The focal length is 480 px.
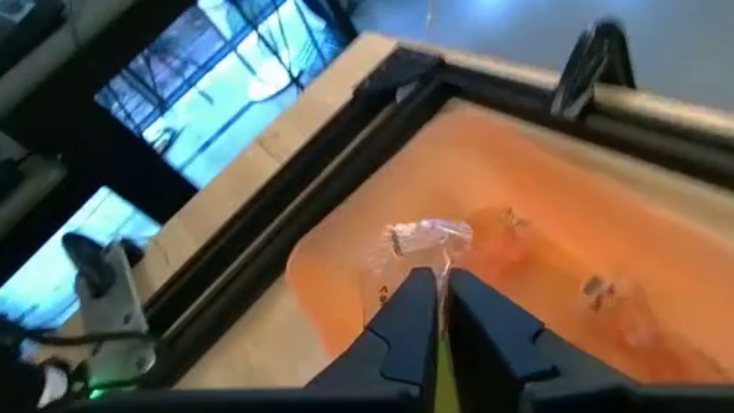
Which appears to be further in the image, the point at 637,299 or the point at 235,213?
the point at 235,213

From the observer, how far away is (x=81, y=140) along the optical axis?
57.9cm

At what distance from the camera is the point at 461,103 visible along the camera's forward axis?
352 millimetres

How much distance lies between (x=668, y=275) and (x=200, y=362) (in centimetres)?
29.6

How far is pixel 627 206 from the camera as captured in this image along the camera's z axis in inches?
9.39

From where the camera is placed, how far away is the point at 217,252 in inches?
14.69

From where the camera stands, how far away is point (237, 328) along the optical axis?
0.34 metres

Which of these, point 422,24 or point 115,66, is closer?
point 115,66

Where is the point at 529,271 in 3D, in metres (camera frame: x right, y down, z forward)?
(0.086, 0.034, 0.247)

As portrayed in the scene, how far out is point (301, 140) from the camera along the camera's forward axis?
17.16 inches

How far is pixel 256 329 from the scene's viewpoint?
12.97 inches

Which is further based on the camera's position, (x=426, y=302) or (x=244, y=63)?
(x=244, y=63)

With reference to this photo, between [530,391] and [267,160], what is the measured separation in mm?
407

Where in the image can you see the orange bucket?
[567, 287]

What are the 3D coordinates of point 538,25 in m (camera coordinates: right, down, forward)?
(0.632, -0.667, 1.713)

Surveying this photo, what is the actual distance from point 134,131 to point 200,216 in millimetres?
239

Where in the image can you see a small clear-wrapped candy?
[427, 240]

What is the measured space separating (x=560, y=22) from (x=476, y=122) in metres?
1.58

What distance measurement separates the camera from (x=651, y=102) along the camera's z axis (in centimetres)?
25.4
